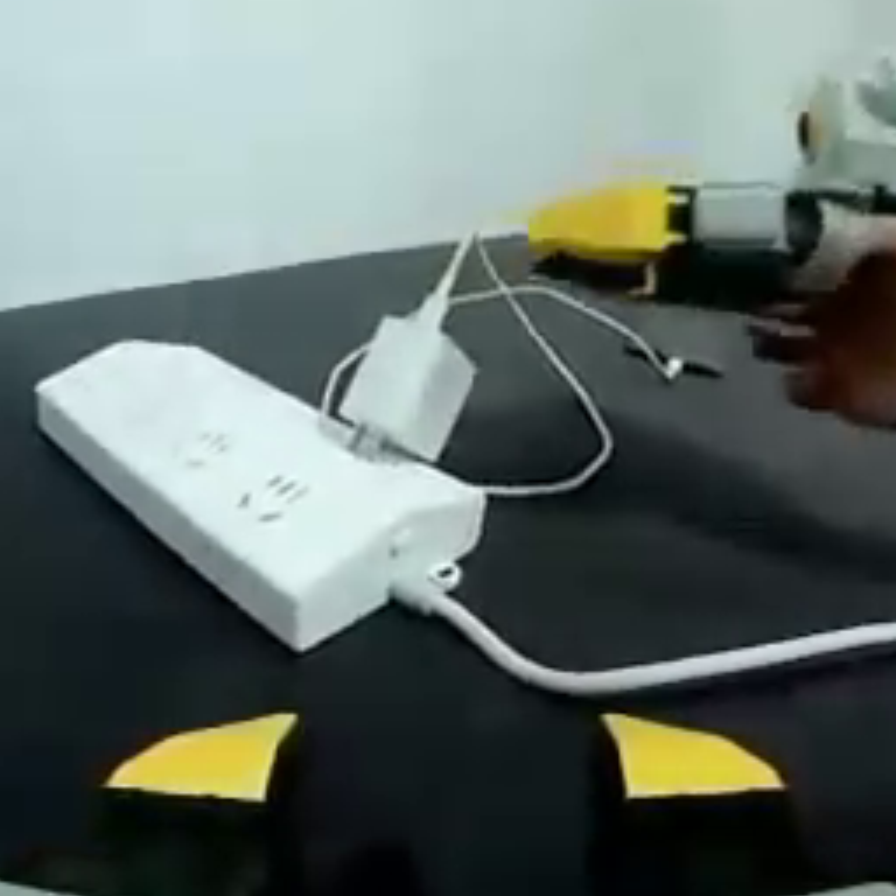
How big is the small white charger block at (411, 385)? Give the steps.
Actual size ≈ 4.9 cm
Opposite edges: (386, 439), (440, 325)
Size in the image = √((440 - 386)² + (439 - 325)²) = 126 px
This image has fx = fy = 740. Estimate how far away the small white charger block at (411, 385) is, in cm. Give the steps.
Depth = focal length × actual size / size in the image = 740 × 4.9 / 126 = 28.8 cm
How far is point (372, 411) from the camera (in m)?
0.282
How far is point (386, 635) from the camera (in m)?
0.248
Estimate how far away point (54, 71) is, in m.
0.471
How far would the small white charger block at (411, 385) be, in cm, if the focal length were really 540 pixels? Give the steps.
Depth = focal length × actual size / size in the image = 540 × 4.9 / 126 = 21.0 cm
